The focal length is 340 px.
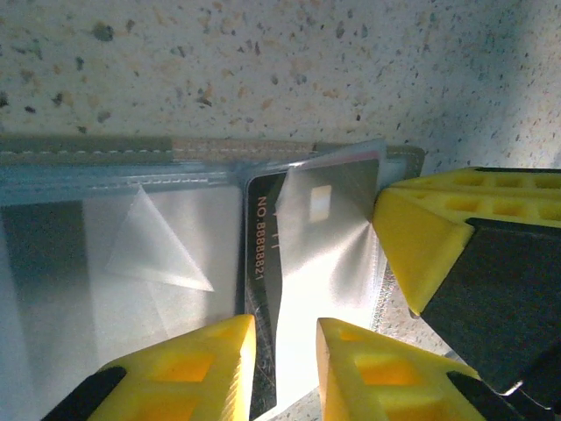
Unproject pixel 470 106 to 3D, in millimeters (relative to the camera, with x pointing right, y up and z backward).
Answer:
(83, 45, -149)

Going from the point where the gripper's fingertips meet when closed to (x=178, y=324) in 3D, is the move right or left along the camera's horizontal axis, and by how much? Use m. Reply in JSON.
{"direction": "left", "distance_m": 0.029}

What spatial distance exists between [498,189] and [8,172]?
13.0 cm

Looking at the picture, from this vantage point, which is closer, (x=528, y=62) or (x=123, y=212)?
(x=123, y=212)

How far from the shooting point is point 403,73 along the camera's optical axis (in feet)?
0.39

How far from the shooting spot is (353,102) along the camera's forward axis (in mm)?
110

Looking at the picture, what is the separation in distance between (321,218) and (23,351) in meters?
0.08

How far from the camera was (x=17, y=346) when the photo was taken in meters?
0.07

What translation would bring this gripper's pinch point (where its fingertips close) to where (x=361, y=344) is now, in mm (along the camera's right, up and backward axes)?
(16, 5, 20)

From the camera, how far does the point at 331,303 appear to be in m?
0.13

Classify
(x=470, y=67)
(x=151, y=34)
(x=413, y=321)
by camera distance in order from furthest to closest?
(x=413, y=321)
(x=470, y=67)
(x=151, y=34)

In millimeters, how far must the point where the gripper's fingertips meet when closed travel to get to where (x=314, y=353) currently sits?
51

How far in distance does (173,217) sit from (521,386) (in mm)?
111

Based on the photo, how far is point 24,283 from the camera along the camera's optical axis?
0.225 ft

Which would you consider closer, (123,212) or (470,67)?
(123,212)

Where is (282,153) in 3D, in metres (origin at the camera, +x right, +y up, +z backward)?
(0.001, 0.017, -0.101)

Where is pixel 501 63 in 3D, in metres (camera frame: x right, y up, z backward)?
(0.099, 0.065, -0.151)

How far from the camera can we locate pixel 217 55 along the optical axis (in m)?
0.08

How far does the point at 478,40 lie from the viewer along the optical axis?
0.445 ft

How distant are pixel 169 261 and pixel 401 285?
0.243ft

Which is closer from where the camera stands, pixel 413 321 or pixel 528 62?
pixel 528 62

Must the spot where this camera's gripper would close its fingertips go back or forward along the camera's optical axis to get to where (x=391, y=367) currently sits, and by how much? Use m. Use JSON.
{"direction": "back", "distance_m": 0.022}

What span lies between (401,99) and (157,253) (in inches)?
3.82

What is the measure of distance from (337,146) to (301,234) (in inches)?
1.23

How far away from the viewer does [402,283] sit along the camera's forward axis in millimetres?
112

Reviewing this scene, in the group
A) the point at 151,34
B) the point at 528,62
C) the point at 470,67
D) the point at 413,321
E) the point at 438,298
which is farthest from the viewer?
the point at 413,321

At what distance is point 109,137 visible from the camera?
0.07 meters
